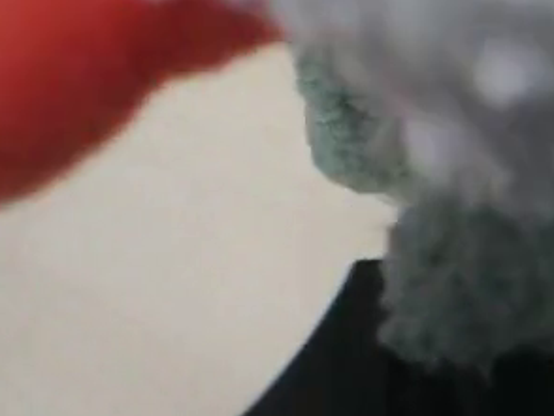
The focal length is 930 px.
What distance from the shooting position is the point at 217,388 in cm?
26.8

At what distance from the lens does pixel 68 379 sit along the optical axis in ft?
1.032

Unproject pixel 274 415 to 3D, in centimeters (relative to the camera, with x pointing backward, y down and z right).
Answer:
(-8.2, 1.8, 0.0)

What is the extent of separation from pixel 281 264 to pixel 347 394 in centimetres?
17.4

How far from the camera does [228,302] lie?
0.270 meters

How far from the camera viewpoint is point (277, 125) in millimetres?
268

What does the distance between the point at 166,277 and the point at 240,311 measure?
1.34 inches

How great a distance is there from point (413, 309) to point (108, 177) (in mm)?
242

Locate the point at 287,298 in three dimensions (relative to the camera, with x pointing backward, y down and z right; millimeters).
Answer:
(-255, 24, 3)

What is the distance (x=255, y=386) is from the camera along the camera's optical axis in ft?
0.847

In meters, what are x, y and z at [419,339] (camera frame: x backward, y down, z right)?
(-0.089, 0.012, 0.014)

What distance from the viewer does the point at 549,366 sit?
0.087 m

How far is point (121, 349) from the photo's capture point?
29.9 centimetres

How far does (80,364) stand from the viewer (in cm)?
31.2

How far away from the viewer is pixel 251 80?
27.9 cm

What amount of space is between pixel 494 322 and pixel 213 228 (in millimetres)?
199

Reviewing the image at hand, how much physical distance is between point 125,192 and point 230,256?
2.22 inches

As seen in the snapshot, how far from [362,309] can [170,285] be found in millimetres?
192
